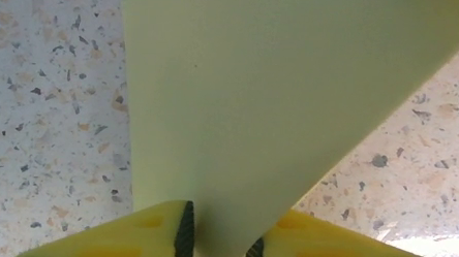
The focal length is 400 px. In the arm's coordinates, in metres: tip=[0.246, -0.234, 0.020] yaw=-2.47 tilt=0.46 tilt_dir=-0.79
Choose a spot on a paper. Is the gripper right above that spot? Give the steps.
Paper: pixel (277, 36)
Going straight down, the gripper lands at: (219, 216)
Offset right in the image ≈ 0.013 m
Offset up in the image ≈ 0.043 m
Image right, in the arm's axes = (cos(yaw), sin(yaw)) = (cos(-2.47), sin(-2.47)) = (-0.783, -0.622)
Image up, in the arm's axes = (-sin(yaw), cos(yaw)) = (0.622, -0.783)
Move = offset right · image right + offset up · image up = 0.013 · (-0.783, -0.622) + 0.043 · (0.622, -0.783) = (0.017, -0.042) m
Target = tip + move = (0.246, -0.234) + (0.017, -0.042) = (0.263, -0.276) m
Length of the move = √(0.017² + (-0.042)²) = 0.045 m
Lined up (within 0.02 m)? 0.045 ≥ 0.02, so no
